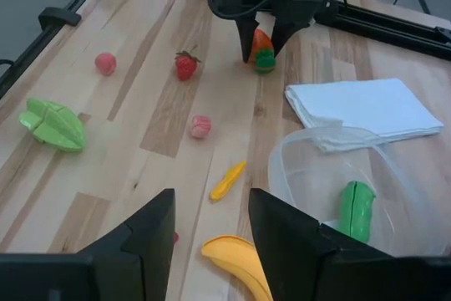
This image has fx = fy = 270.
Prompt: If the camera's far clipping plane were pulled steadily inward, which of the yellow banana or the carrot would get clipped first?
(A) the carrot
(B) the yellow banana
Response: A

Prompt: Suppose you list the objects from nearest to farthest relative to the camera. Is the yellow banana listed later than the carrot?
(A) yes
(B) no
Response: B

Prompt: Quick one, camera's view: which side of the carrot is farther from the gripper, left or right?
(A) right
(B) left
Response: A

